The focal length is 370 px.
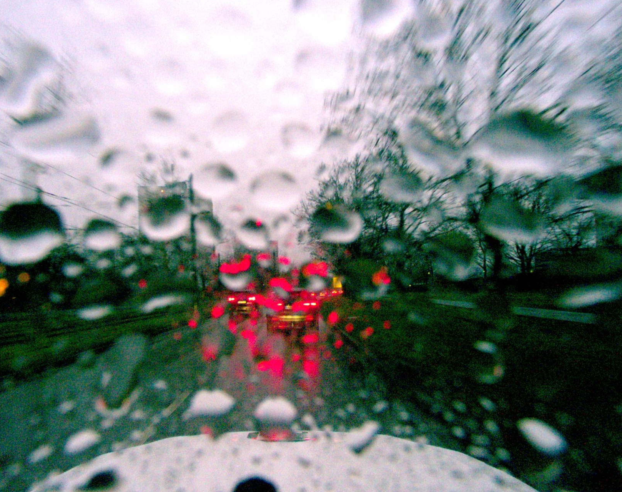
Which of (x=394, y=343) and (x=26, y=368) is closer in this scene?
(x=26, y=368)

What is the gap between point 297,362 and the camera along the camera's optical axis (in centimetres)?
1198

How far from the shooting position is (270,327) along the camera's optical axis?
39.6 feet

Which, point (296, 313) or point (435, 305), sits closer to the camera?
point (296, 313)

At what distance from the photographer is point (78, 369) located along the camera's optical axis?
694 centimetres

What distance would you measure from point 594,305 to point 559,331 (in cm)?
1131

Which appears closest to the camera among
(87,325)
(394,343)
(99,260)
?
(394,343)

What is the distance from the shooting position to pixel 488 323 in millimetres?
12254

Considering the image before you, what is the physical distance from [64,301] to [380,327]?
45246mm

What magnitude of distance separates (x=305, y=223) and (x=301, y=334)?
60.7 ft

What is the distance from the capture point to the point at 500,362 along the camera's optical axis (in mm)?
6356

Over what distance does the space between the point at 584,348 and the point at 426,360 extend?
3111 millimetres

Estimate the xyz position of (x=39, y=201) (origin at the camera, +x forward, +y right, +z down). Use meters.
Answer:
(8.45, -6.54, -1.06)

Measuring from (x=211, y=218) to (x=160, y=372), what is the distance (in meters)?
23.0

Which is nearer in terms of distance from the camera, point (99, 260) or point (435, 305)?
point (435, 305)

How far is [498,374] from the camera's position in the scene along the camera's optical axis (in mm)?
5639

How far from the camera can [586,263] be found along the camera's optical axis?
4566 cm

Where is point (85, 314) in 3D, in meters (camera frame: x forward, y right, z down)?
(25.99, -17.01, 5.04)

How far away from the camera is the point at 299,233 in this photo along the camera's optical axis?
30518 millimetres

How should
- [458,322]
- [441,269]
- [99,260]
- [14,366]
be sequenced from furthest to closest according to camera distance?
[441,269] > [99,260] > [458,322] > [14,366]

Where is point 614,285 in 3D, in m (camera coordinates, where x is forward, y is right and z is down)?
(36.21, 26.74, 3.70)

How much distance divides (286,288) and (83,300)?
48.4 metres

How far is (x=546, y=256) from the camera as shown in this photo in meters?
57.4
